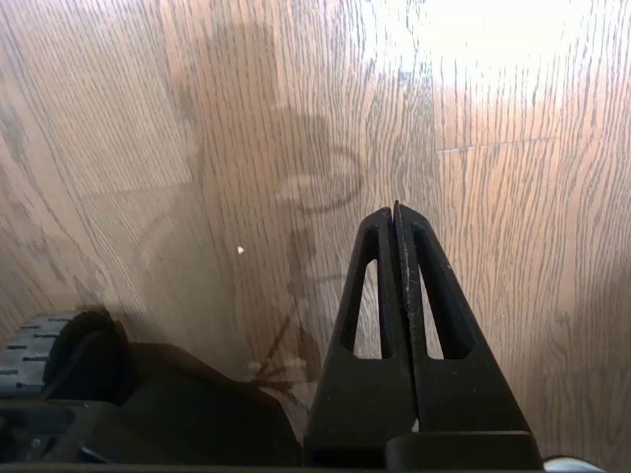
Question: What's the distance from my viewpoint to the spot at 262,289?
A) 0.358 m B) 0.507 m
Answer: B) 0.507 m

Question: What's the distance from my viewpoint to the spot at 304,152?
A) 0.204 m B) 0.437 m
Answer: B) 0.437 m

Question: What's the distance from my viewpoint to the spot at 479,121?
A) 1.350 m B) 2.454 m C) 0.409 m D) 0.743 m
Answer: C) 0.409 m

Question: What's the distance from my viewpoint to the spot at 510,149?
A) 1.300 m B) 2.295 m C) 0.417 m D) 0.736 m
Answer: C) 0.417 m

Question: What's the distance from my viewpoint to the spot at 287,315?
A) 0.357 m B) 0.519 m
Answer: B) 0.519 m

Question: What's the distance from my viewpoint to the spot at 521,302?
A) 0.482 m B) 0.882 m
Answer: A) 0.482 m

